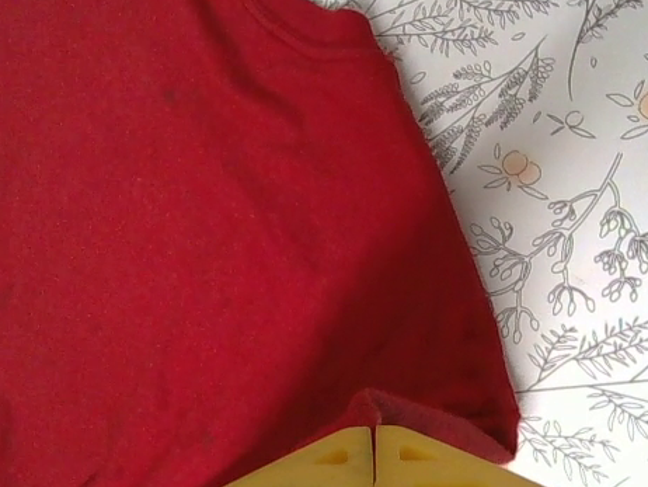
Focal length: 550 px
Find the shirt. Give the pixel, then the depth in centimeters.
152,190, 32.9 centimeters

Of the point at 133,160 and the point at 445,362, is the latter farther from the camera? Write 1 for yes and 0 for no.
0

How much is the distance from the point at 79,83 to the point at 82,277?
around 12.4 centimeters

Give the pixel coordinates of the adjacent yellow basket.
not found

